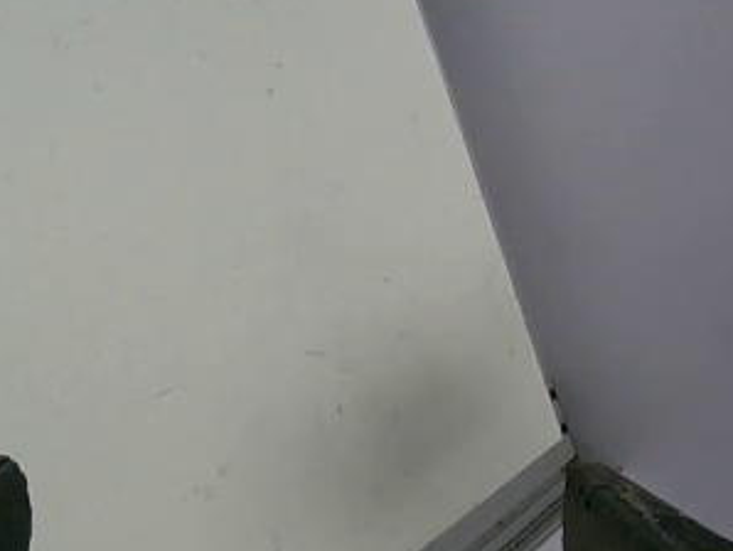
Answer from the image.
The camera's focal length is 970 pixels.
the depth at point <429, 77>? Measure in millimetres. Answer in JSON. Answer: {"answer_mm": 733}
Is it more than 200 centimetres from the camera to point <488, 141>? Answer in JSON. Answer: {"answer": false}
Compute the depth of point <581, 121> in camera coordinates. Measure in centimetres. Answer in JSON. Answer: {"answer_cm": 75.1}
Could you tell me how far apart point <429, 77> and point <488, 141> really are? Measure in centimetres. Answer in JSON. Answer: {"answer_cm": 9.1}
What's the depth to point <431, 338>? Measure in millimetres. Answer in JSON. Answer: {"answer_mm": 659}
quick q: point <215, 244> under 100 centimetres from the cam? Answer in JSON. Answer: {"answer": true}
